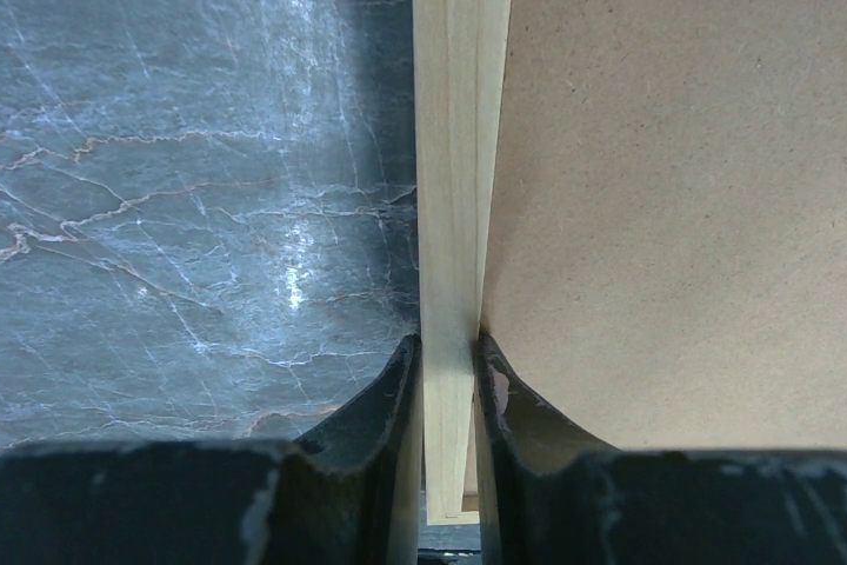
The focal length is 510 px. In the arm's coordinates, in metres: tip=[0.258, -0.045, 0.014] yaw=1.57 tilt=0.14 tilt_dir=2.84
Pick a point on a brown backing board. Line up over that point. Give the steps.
Brown backing board: at (717, 294)
Going straight down, the gripper lands at: (449, 347)
Offset right in the image ≈ 0.077 m
Offset up in the image ≈ 0.015 m
Image right, in the arm's axes = (cos(yaw), sin(yaw)) = (cos(1.57), sin(1.57)) = (0.001, 1.000)
Image up, in the arm's axes = (-sin(yaw), cos(yaw)) = (-1.000, 0.001)
Move = offset right × image right + offset up × image up = 0.077 × (0.001, 1.000) + 0.015 × (-1.000, 0.001) = (-0.015, 0.077) m
Goal = tip + move = (0.258, -0.045) + (-0.015, 0.077) = (0.243, 0.032) m
Distance to move = √((-0.015)² + 0.077²) = 0.078 m
Lined up before moving (within 0.02 m)? 0.078 ≥ 0.02, so no
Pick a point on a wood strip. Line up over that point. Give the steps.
Wood strip: at (460, 26)
Going straight down, the gripper lands at: (449, 347)
Offset right in the image ≈ 0.003 m
Offset up in the image ≈ 0.088 m
Image right, in the arm's axes = (cos(yaw), sin(yaw)) = (cos(1.57), sin(1.57)) = (0.001, 1.000)
Image up, in the arm's axes = (-sin(yaw), cos(yaw)) = (-1.000, 0.001)
Move = offset right × image right + offset up × image up = 0.003 × (0.001, 1.000) + 0.088 × (-1.000, 0.001) = (-0.088, 0.003) m
Goal = tip + move = (0.258, -0.045) + (-0.088, 0.003) = (0.170, -0.042) m
Distance to move = √((-0.088)² + 0.003²) = 0.088 m
Lined up before moving (within 0.02 m)? 0.088 ≥ 0.02, so no
